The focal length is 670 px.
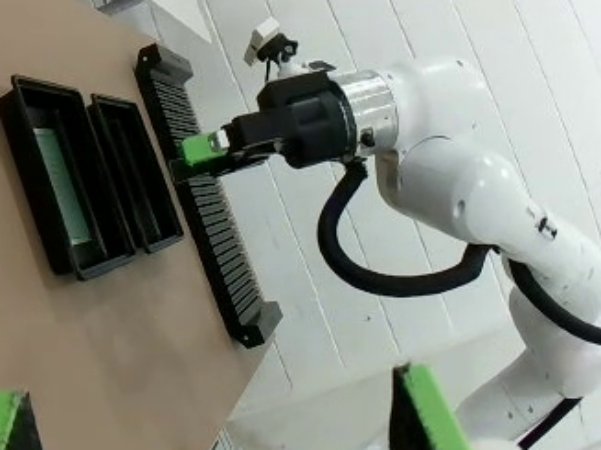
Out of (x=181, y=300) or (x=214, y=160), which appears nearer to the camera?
(x=214, y=160)

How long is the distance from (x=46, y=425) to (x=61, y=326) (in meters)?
0.10

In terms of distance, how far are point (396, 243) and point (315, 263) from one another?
0.885ft

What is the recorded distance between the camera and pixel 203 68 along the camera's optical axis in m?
2.17

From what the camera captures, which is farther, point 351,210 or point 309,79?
point 351,210

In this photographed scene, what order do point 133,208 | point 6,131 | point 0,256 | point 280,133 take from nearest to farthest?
point 0,256 → point 6,131 → point 280,133 → point 133,208

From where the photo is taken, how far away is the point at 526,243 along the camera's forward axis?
2.025 ft

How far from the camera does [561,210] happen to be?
6.733ft

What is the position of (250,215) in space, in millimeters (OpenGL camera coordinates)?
(-162, 30, -2177)

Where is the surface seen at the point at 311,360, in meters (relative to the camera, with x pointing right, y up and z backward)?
(0.041, -0.453, -2.183)

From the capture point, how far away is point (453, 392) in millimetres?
2108

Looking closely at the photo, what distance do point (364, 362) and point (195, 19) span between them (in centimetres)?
122.0

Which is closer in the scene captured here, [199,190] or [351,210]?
[199,190]

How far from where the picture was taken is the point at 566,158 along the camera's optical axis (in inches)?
80.45

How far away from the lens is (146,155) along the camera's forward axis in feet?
2.65

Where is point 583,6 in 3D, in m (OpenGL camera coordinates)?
(0.965, 0.713, -2.012)

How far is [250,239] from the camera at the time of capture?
7.158ft

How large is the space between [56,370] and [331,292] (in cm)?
169.3

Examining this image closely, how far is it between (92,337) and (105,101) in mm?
289

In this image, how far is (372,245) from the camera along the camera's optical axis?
2.13 metres

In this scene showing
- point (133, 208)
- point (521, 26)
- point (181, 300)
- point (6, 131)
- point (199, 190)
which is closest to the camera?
point (6, 131)

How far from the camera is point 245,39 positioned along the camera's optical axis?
7.045 feet

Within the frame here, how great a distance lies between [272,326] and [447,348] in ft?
3.98
